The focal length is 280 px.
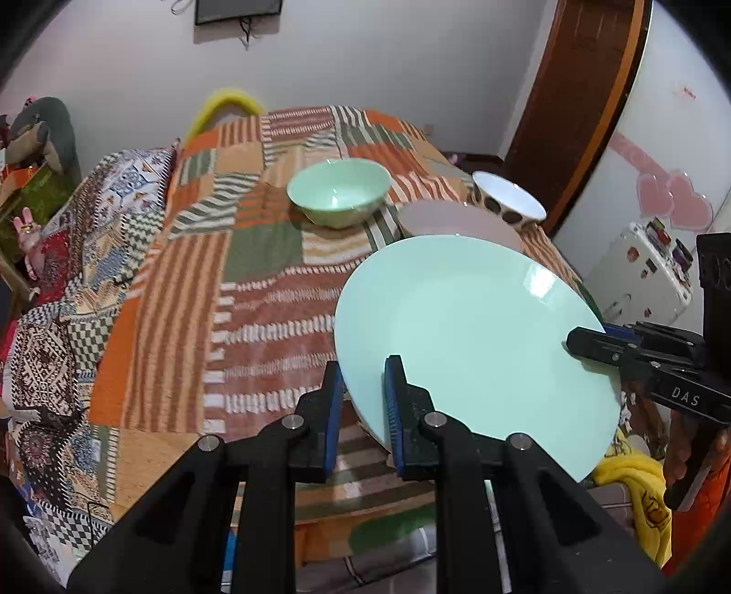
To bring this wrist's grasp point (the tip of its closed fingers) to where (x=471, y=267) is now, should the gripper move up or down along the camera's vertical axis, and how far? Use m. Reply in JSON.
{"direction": "up", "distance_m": 0.054}

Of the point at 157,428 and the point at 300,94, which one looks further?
the point at 300,94

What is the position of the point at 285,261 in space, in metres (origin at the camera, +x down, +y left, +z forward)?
(-0.041, 0.099, 0.331)

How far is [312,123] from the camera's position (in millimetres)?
649

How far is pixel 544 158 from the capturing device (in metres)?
1.654

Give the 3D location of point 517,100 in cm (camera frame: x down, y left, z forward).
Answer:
(-160.5, -124.5, 164.9)

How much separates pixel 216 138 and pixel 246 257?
1.686 feet

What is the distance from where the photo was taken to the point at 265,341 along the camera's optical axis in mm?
263

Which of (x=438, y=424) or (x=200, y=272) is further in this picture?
(x=200, y=272)

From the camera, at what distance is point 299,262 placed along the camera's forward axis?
0.326 meters

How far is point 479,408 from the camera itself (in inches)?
5.11

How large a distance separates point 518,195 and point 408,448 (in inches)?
20.86

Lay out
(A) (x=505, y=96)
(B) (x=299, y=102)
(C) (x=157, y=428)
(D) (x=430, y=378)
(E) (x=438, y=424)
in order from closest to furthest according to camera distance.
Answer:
(E) (x=438, y=424), (D) (x=430, y=378), (C) (x=157, y=428), (B) (x=299, y=102), (A) (x=505, y=96)

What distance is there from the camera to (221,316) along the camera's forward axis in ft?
0.918

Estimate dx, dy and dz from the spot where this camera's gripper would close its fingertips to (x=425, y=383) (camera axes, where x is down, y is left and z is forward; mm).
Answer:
(10, -30, 4)

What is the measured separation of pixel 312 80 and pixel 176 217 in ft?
4.087

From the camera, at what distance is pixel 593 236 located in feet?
3.474

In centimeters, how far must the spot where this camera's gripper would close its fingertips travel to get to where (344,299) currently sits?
3.5

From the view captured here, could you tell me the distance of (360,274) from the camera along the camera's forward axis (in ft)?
0.493

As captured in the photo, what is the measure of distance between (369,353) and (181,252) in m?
0.349

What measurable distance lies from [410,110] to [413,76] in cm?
24.8

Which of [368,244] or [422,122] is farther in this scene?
[422,122]

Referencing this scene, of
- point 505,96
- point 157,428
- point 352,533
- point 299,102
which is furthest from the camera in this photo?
point 505,96

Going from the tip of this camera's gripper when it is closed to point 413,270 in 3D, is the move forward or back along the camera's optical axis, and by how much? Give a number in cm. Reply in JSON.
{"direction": "forward", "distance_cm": 3.6}

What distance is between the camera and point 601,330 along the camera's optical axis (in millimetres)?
151

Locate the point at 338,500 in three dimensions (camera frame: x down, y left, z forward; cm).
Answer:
(15.6, 2.1, 17.2)

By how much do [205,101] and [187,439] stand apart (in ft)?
4.835
